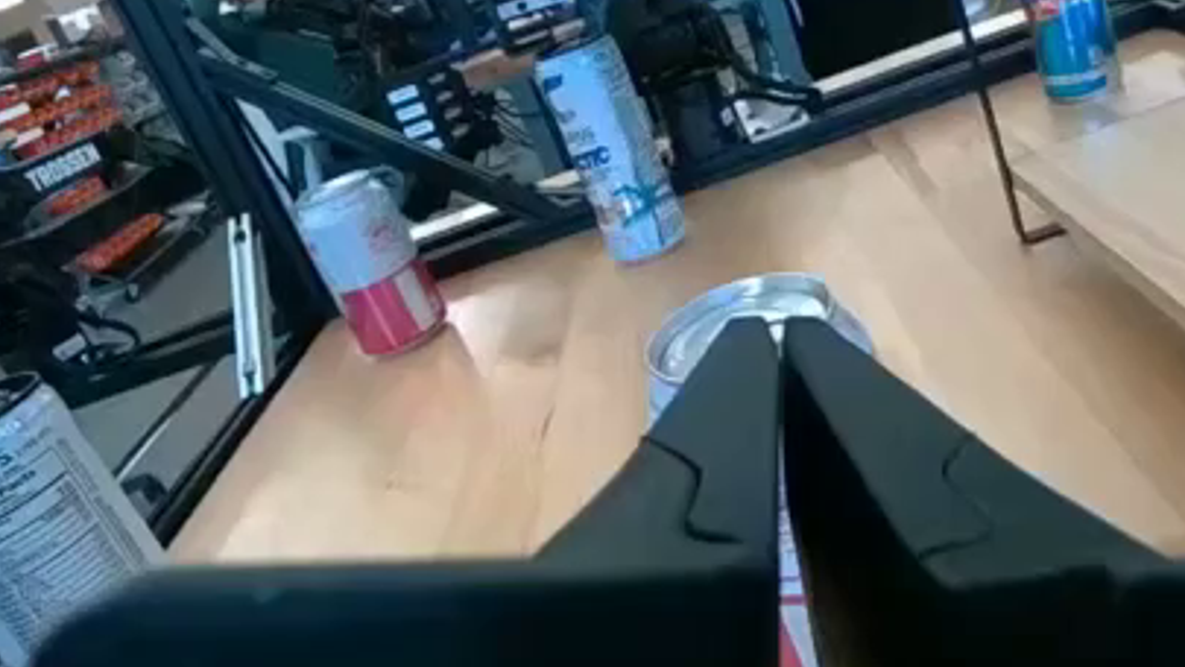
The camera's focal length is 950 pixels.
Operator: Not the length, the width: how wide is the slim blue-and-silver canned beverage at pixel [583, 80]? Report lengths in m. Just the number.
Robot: 0.056
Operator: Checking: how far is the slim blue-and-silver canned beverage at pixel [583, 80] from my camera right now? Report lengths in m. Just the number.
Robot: 0.622
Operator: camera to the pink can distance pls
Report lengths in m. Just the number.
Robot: 0.652
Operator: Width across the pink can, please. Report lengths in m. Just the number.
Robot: 0.061
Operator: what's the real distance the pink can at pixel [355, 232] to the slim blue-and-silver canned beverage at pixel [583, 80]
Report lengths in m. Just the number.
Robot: 0.192
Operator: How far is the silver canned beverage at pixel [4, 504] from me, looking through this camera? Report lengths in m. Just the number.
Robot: 0.308
